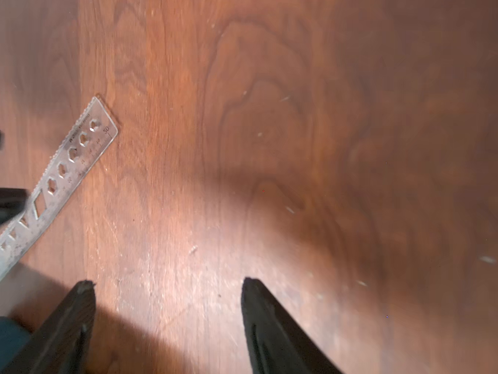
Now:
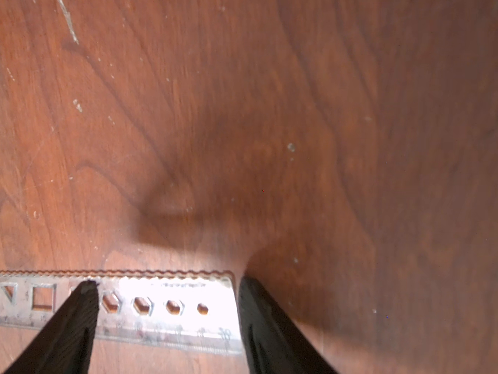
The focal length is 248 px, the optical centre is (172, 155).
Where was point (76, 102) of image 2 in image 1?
out of view
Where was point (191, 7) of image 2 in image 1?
out of view
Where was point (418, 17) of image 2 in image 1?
out of view
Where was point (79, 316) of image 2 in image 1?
on the gripper
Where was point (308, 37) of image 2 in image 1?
out of view
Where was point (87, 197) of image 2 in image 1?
out of view
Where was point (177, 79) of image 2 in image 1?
out of view
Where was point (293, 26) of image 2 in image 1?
out of view
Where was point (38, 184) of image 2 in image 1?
out of view
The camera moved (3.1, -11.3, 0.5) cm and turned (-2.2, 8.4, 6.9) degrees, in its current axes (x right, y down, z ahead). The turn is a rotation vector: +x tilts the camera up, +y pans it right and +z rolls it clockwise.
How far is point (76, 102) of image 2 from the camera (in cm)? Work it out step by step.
In image 1: out of view, so can't triangulate
Depth ≈ 11.2 cm
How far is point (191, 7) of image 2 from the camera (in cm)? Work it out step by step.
In image 1: out of view, so can't triangulate
Depth ≈ 9.0 cm
